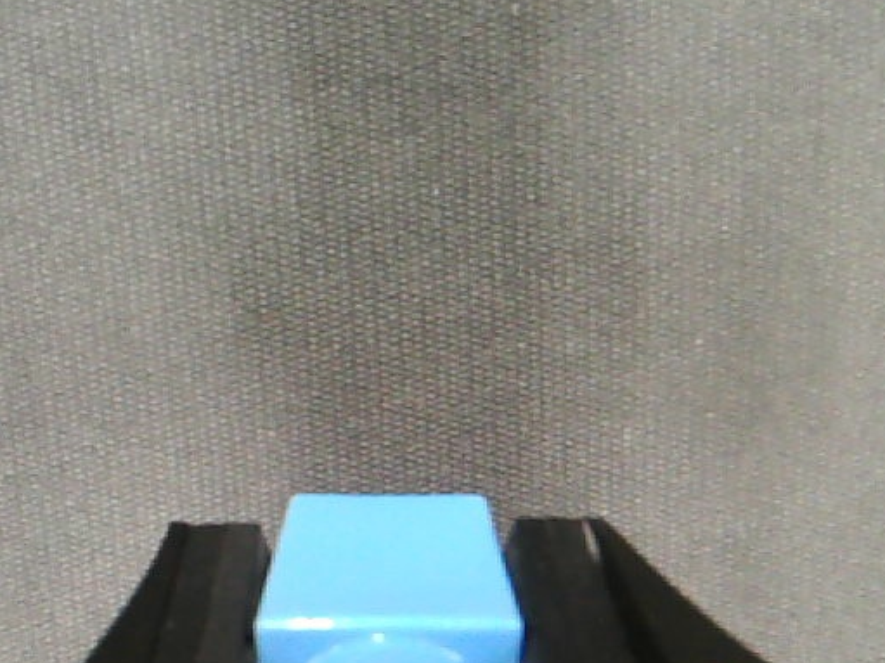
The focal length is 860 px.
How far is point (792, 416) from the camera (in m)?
0.186
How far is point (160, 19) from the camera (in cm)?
17.5
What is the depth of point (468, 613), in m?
0.088
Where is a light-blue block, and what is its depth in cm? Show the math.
Position in the image: (390, 625)
Edge pixels: (258, 646), (520, 646)
Size in pixels = 520 − 258 = 262 px
Real size ≈ 2.6 cm
Distance = focal length × real size ÷ size in pixels = 860 × 2.6 ÷ 262 = 8.5 cm
